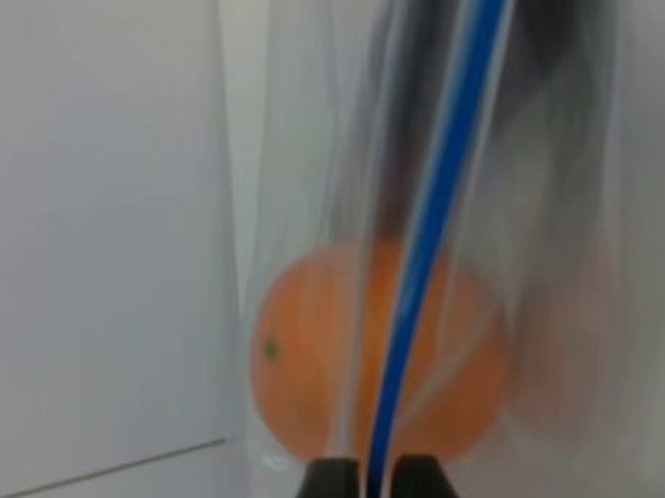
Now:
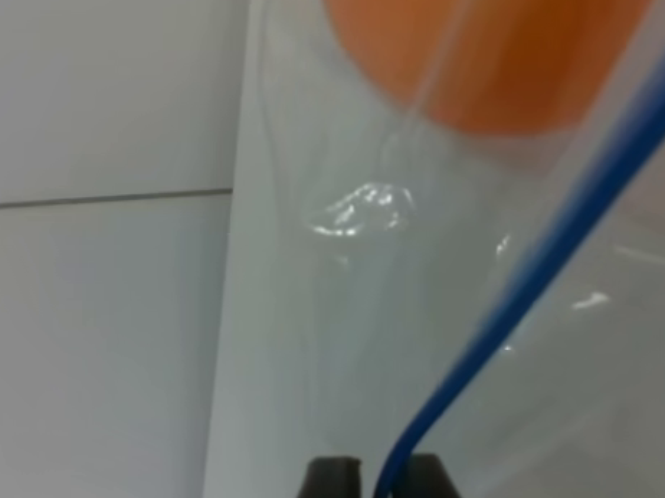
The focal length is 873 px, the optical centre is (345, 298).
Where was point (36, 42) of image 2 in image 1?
[62, 381]
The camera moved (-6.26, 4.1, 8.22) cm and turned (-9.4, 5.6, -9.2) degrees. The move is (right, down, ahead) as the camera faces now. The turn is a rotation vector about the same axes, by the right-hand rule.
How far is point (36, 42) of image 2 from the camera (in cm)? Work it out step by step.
Same point in image 1: (62, 381)
Lens distortion: small
Corrected for the turn = (62, 381) rotated by (9.4, -5.6, 9.2) degrees = (-35, 183)
Shift in y = 183 − 42 = 141 px
Pixels from centre = 183 − 298 = -115 px
Depth = (focal length × move down − pixels from centre × move ahead) ÷ shift = (873 × 4.1 − (-115) × 8.22) ÷ 141 = (3579.3 − (-945.3)) ÷ 141 = 4524.6 ÷ 141 = 32.1 cm
